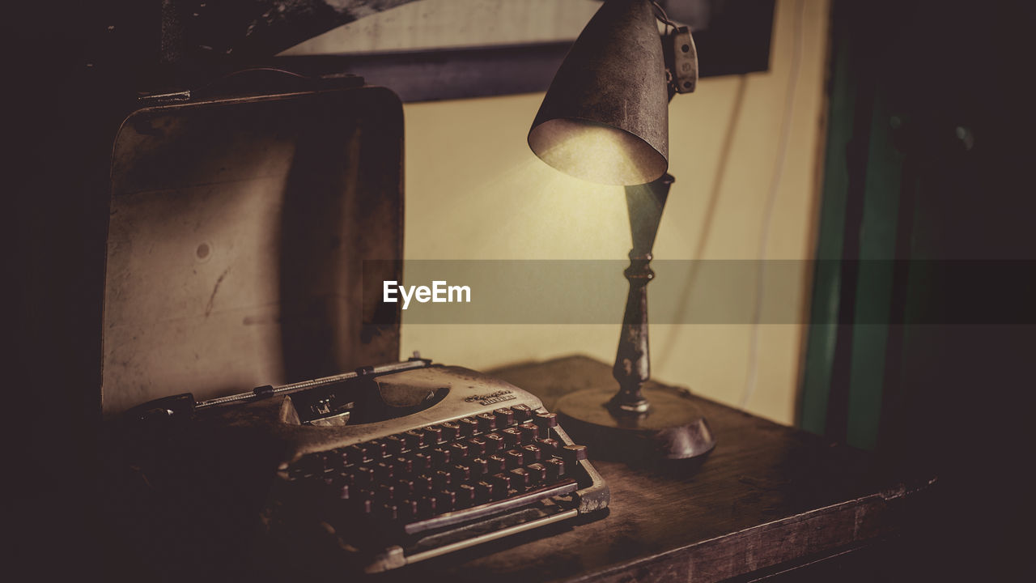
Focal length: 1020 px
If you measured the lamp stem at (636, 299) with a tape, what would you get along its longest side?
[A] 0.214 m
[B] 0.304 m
A
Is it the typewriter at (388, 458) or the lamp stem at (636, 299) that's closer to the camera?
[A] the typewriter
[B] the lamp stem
A
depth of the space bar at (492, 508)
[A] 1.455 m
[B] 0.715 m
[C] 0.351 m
B
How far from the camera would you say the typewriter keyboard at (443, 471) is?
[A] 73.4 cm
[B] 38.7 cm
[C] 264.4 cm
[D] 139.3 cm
A
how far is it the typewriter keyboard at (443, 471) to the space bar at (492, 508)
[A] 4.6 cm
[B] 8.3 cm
A
